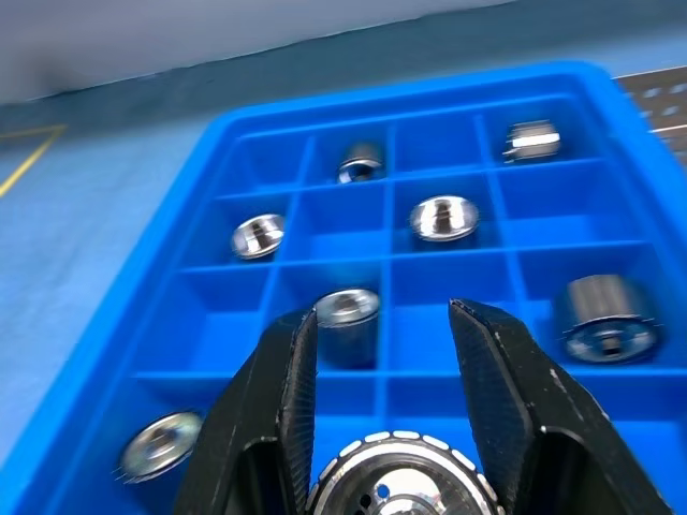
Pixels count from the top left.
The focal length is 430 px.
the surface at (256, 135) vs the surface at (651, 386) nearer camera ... The surface at (651, 386)
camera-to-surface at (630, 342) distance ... 15 cm
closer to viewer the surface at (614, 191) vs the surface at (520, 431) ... The surface at (520, 431)
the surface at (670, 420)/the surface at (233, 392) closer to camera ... The surface at (233, 392)
